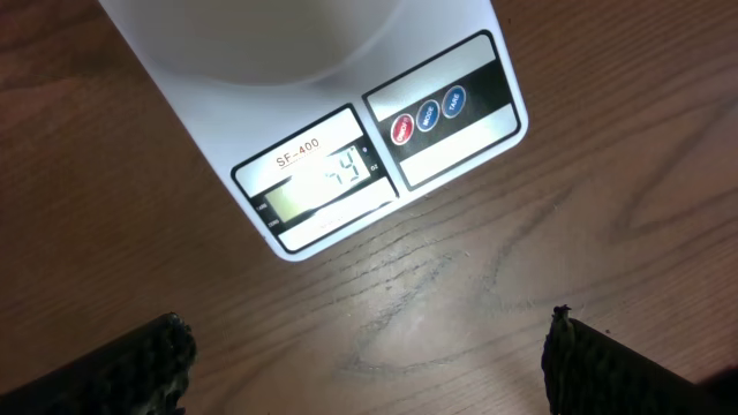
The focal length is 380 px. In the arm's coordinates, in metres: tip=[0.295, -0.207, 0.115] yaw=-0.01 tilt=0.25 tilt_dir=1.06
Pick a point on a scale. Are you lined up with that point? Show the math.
Scale: pixel (334, 133)
Spot straight below the gripper: (345, 223)
Error right in the image ≈ -0.005 m
Error up in the image ≈ 0.047 m
Image right, in the arm's axes = (cos(yaw), sin(yaw)) = (cos(-0.01), sin(-0.01)) = (1.000, -0.010)
Image up, in the arm's axes = (-sin(yaw), cos(yaw)) = (0.010, 1.000)
Move = error right · image right + error up · image up = -0.005 · (1.000, -0.010) + 0.047 · (0.010, 1.000) = (-0.005, 0.047) m
Target = tip + move = (0.295, -0.207) + (-0.005, 0.047) = (0.290, -0.160) m
Length of the move = √((-0.005)² + 0.047²) = 0.047 m
Lined up (within 0.02 m)? 0.047 ≥ 0.02, so no
